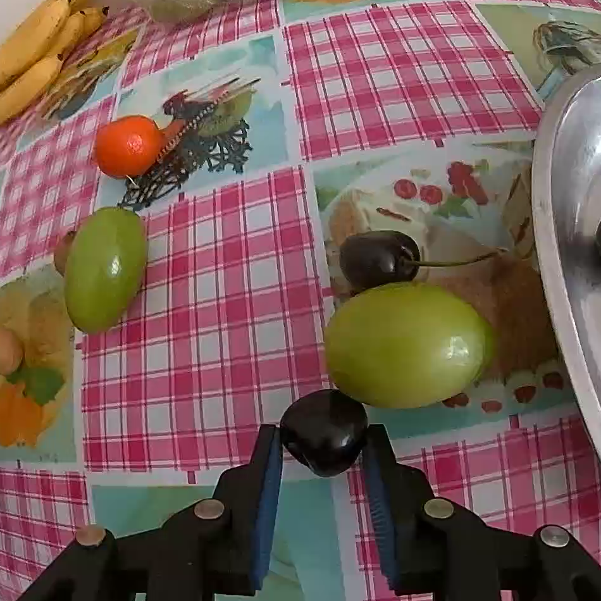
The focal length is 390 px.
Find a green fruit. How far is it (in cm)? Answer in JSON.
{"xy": [405, 343], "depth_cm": 10.1}
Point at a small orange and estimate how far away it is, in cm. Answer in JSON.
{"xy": [128, 145], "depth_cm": 16.0}
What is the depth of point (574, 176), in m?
0.123
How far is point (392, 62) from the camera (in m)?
0.166
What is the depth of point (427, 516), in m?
0.074
